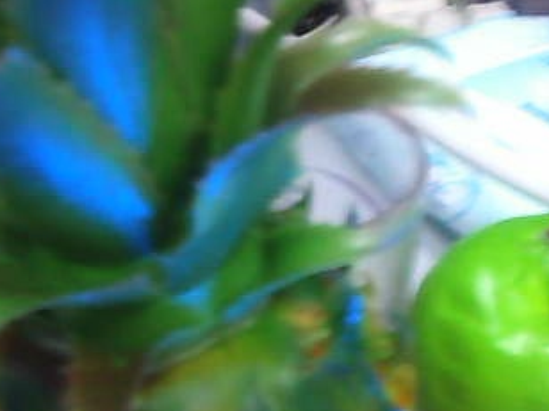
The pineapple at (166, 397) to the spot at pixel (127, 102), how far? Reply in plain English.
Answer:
About 4.5 centimeters, straight-line.
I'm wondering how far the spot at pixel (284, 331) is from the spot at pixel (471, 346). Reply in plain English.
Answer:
Approximately 9.8 centimeters.
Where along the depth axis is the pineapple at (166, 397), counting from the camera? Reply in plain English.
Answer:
Maybe 11.8 centimeters.
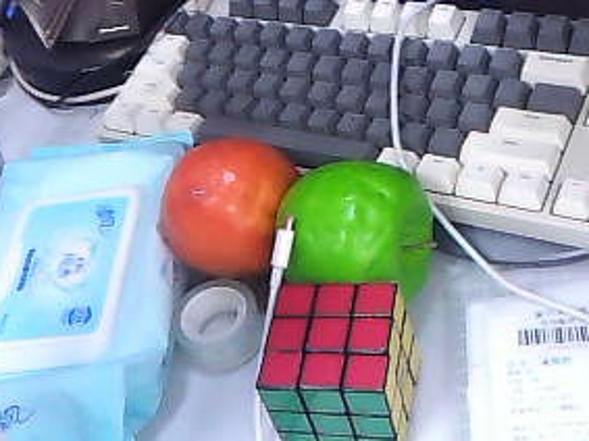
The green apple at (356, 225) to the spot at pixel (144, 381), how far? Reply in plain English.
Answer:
About 12.8 centimeters, straight-line.
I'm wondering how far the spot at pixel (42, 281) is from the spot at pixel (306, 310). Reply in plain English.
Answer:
Approximately 15.8 centimeters.
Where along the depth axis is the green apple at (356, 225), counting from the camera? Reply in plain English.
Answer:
Maybe 44.1 centimeters.
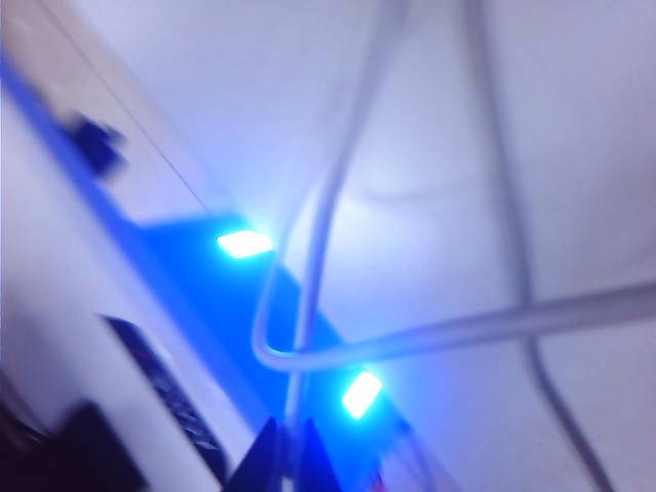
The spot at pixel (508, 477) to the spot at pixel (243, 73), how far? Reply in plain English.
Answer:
About 23.2 centimeters, straight-line.
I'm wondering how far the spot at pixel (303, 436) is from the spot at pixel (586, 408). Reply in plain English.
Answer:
Approximately 14.9 centimeters.
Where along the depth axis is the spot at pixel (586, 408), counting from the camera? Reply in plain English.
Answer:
Maybe 18.7 centimeters.
